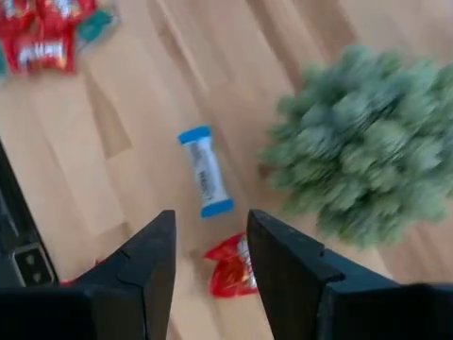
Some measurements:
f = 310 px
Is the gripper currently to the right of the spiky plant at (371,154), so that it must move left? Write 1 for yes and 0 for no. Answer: 0
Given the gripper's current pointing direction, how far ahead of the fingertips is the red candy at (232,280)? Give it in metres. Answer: roughly 0.148 metres
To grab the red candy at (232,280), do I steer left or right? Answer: right
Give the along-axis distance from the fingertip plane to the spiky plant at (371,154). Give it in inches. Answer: roughly 3.2 inches
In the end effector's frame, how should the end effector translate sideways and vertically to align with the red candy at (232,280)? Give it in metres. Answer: right: 0.034 metres; down: 0.152 metres
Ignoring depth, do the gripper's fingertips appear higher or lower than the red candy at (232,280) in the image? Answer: higher
